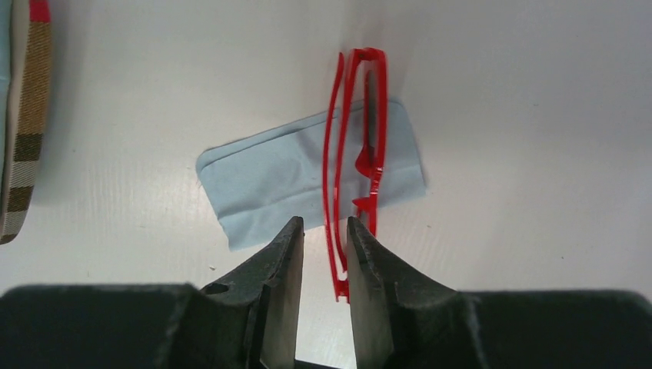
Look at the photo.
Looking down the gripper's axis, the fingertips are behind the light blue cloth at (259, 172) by 6 centimeters.
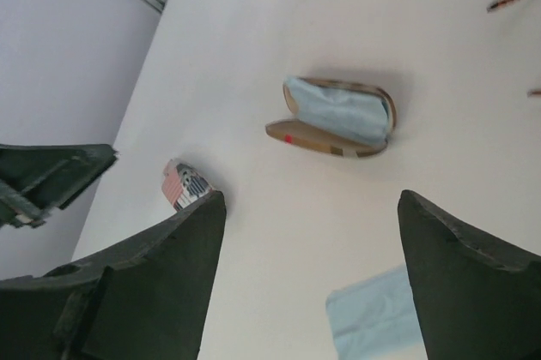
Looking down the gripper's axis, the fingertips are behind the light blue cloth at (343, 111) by 23 centimeters.
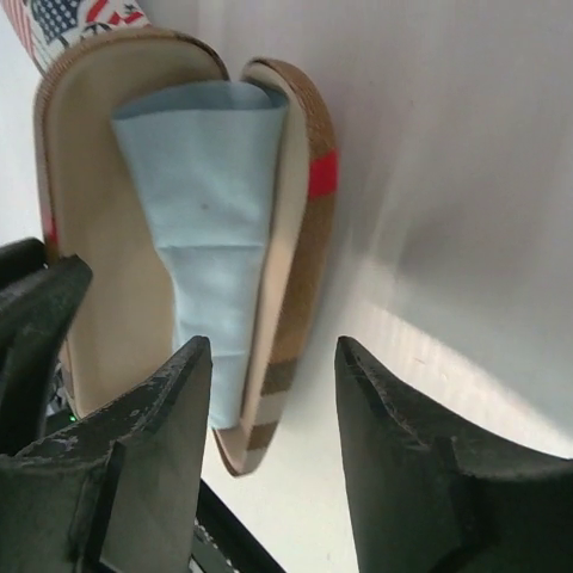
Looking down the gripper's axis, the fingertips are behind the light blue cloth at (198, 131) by 4 centimeters.
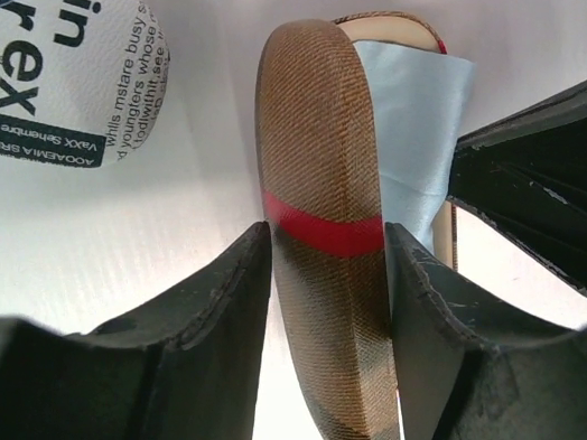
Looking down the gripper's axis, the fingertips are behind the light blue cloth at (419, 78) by 6 centimeters.
